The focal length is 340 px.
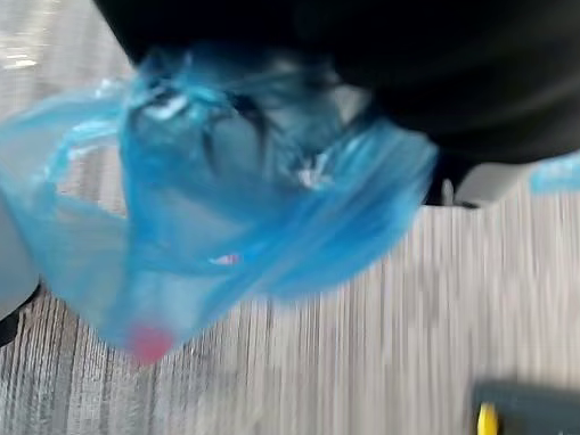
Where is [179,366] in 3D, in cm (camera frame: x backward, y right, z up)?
(-58.1, -19.5, -26.3)

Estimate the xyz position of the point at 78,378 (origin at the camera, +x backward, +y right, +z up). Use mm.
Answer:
(-486, -319, -242)

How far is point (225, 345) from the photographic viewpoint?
0.642 m

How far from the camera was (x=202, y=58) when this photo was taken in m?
0.070

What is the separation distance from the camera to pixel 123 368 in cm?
52.7

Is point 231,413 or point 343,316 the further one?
point 343,316

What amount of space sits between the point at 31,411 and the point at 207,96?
585mm

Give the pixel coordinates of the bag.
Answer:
(241,219)

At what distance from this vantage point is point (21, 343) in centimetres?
45.2

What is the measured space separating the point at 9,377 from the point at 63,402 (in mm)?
80

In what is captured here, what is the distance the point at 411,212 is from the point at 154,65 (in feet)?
0.263

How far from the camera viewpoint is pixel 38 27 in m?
0.538

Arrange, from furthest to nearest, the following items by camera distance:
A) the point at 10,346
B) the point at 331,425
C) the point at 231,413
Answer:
the point at 331,425 > the point at 231,413 > the point at 10,346

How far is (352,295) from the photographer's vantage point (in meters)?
0.875

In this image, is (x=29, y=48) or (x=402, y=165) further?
(x=29, y=48)

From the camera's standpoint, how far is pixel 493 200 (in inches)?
4.21

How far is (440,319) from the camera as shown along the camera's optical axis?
42.94 inches

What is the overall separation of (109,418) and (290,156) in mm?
596
